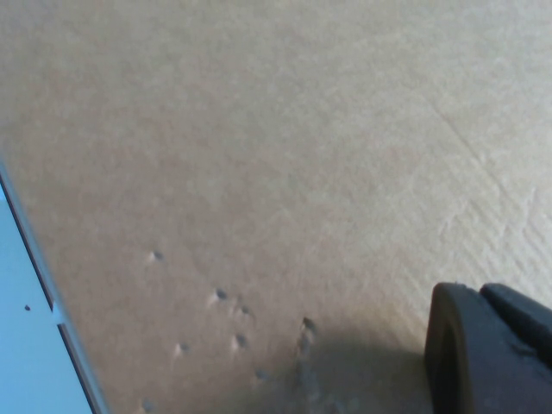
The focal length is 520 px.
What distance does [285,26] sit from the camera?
522 millimetres

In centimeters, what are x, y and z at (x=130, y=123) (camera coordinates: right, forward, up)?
(-12.4, 46.0, 7.7)

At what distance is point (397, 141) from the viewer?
466mm

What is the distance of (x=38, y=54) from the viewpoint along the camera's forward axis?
1.603 ft

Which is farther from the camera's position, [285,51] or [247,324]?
[285,51]

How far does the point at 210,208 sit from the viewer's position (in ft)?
1.400

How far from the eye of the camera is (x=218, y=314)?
39.0 centimetres

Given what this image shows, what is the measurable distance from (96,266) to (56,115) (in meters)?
0.148

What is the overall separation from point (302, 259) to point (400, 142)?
0.144 m

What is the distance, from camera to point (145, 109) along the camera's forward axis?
46.4 centimetres

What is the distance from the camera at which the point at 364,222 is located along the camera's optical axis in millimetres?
428

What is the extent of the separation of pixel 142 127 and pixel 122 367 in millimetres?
202

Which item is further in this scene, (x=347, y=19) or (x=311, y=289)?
(x=347, y=19)

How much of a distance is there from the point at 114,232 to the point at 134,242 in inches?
0.72

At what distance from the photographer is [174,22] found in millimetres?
515

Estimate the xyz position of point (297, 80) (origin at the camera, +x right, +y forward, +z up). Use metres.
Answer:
(0.024, 0.489, 0.122)

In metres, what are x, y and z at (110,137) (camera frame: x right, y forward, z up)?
(-0.139, 0.453, 0.064)

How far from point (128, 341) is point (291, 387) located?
0.396 ft

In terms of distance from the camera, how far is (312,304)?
395mm

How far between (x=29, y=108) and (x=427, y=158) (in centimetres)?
34.9

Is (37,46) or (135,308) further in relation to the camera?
(37,46)
